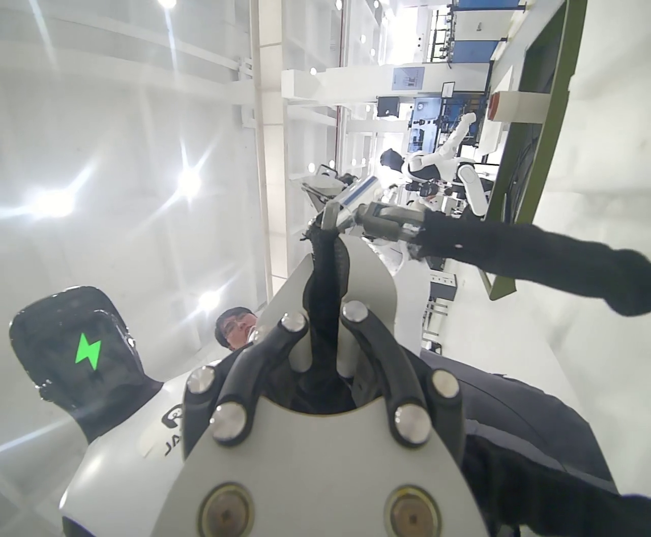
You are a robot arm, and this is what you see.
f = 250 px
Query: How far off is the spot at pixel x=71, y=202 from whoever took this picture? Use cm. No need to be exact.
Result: Estimated at 290 cm.
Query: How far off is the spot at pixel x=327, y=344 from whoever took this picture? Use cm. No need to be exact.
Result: Estimated at 12 cm.
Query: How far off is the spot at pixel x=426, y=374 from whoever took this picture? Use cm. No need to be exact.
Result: Estimated at 7 cm.
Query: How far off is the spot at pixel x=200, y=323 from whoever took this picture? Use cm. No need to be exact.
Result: Estimated at 461 cm.
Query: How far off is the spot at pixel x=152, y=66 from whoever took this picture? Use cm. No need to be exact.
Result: Estimated at 339 cm.
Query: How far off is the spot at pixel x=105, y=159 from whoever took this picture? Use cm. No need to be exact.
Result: Estimated at 314 cm.
